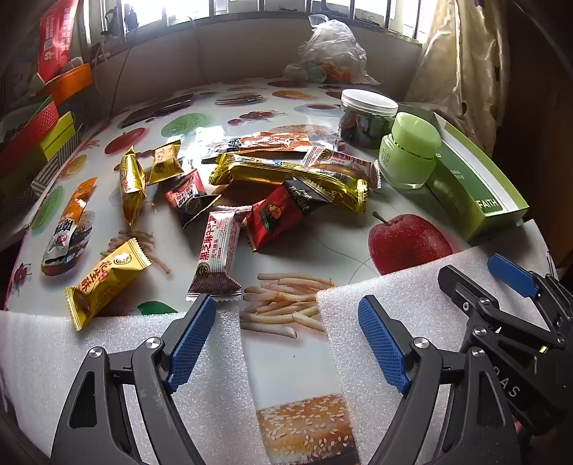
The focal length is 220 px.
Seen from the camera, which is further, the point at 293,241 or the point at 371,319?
the point at 293,241

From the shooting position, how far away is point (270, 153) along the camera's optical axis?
0.216 m

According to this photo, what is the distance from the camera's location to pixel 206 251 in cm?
12.8

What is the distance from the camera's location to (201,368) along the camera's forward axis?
3.87 inches

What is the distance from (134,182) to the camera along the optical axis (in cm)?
16.4

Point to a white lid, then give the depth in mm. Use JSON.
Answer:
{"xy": [370, 99], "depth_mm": 200}

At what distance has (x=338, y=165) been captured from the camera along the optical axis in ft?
0.601

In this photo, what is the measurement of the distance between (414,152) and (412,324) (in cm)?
14.3

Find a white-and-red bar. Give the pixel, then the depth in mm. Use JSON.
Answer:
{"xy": [217, 252], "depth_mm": 126}

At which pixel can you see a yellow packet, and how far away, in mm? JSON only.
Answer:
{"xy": [107, 283], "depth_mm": 113}

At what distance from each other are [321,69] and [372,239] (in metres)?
0.513

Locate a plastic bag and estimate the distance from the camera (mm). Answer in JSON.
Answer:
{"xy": [330, 54], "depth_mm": 386}

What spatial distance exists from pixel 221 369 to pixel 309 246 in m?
0.097

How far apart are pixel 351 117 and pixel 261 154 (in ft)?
0.381

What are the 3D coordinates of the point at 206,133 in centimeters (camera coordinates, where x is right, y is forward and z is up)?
(-10.5, 25.7, 14.3)

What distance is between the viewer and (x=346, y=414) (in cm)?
8.6

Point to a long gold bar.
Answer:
(287,175)

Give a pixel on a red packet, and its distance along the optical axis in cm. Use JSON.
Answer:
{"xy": [276, 216], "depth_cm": 14.7}

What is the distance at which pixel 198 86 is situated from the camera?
0.457m

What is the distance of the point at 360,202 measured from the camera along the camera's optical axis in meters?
0.166

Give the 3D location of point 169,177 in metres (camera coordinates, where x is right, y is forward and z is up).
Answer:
(-0.107, 0.180, 0.058)

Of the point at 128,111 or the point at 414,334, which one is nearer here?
the point at 414,334

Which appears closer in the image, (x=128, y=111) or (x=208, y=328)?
(x=208, y=328)
